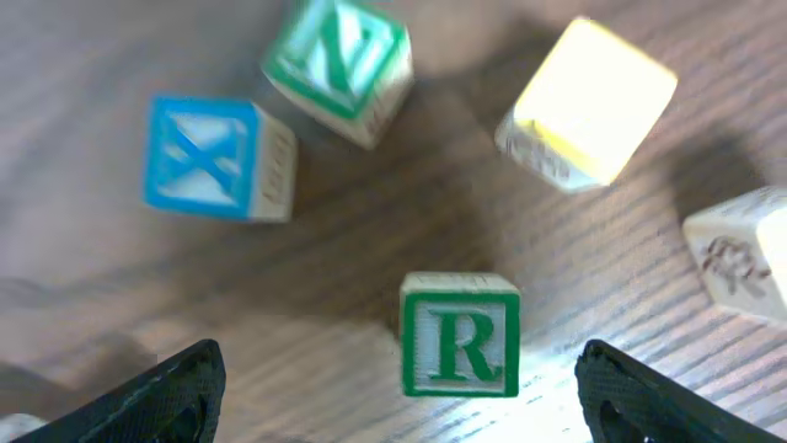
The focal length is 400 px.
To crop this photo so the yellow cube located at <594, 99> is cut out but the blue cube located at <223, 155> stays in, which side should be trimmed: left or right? right
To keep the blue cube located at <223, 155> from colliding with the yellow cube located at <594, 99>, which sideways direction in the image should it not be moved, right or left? right
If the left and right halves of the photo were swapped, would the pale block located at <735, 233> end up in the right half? no
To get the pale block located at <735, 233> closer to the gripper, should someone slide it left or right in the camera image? left
